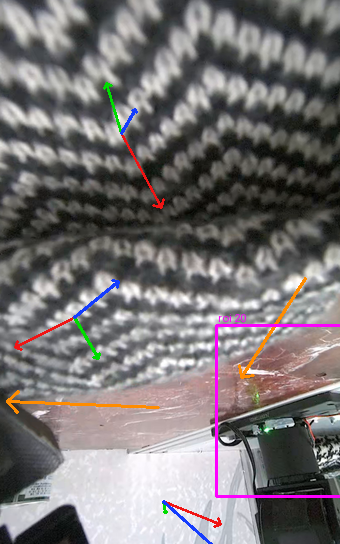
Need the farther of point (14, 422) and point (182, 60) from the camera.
point (14, 422)
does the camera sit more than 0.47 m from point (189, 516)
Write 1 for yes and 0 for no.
1
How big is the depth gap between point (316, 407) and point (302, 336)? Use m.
0.151 m
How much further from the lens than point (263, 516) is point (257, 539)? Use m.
0.303 m
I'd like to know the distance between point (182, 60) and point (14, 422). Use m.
0.114 m
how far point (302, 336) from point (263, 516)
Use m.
0.271 m
